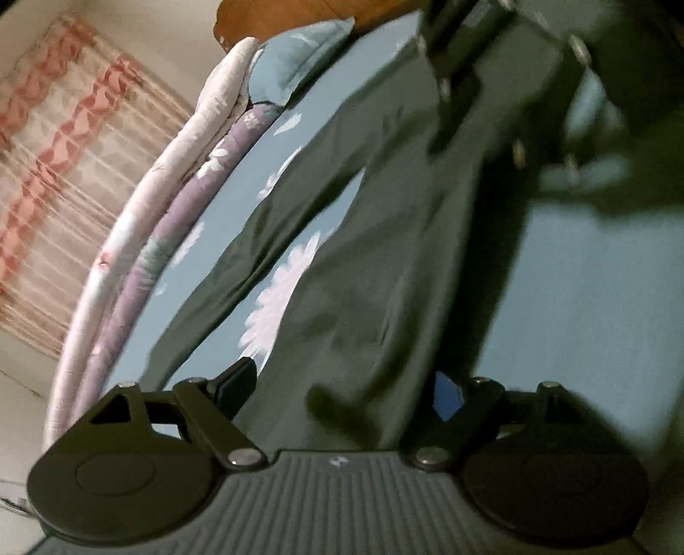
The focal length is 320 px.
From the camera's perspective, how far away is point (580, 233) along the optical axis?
127mm

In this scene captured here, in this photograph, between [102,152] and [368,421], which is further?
[102,152]

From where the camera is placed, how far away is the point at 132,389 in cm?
8.4

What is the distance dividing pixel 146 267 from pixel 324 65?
2.723 ft

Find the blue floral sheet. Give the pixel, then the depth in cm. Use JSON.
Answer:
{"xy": [589, 299], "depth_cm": 11.1}

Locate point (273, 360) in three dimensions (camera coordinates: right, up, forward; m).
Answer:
(-0.049, -0.055, 0.234)

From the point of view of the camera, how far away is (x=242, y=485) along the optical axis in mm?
51

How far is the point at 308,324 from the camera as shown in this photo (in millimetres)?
224

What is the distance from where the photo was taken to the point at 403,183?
9.27 inches

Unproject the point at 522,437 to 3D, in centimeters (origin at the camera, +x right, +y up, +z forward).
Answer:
(4.2, -3.5, 5.9)

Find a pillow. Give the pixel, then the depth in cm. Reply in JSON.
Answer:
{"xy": [299, 64], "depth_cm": 77.8}

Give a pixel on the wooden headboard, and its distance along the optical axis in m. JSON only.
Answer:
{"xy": [299, 16], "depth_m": 0.859}

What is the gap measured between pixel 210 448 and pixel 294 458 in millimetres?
22

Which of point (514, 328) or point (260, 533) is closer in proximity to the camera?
point (260, 533)

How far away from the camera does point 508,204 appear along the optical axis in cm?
16.7

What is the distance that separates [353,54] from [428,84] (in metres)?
0.605

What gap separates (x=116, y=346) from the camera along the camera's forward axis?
786 millimetres

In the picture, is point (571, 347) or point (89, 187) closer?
point (571, 347)

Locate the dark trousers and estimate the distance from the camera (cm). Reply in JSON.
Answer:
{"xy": [367, 273], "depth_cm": 21.4}

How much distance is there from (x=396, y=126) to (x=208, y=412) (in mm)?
295

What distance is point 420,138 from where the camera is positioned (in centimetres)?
25.5
